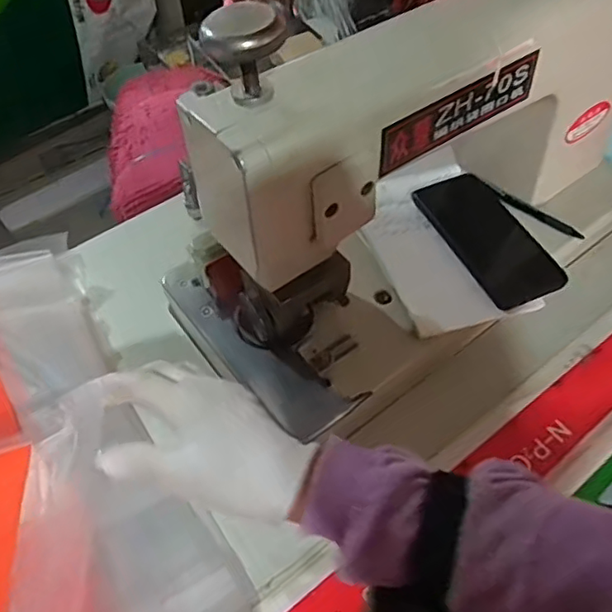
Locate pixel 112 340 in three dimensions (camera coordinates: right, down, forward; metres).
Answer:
(-0.204, 0.035, 0.620)

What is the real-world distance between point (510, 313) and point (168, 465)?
1.138 feet

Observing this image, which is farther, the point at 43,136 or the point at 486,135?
the point at 43,136

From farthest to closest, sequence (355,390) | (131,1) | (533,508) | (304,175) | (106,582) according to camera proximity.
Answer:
(131,1) > (355,390) > (106,582) > (304,175) > (533,508)

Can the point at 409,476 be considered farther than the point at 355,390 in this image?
No

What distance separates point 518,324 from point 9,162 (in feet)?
5.156

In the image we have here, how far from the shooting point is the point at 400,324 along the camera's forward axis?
1.817 feet

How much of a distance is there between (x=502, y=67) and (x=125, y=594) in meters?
0.478

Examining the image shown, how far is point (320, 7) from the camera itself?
1.558 meters

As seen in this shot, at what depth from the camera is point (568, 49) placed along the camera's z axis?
64.5cm

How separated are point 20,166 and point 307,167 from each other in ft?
5.164

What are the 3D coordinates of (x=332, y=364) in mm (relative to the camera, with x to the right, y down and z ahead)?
(23, 50, 530)

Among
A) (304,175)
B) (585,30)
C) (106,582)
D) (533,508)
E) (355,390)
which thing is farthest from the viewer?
(585,30)

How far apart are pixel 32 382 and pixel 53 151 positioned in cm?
137.7

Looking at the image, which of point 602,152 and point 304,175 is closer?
point 304,175

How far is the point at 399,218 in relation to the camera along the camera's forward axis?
0.626 meters

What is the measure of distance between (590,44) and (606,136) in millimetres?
104

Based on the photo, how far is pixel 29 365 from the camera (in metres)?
0.535

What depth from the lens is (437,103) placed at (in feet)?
1.384

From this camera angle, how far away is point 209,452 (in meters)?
0.360

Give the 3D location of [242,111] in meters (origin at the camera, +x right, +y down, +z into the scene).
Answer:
(-0.040, -0.123, 0.362)

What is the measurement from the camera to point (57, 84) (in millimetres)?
1583

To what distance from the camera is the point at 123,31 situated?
1.581m
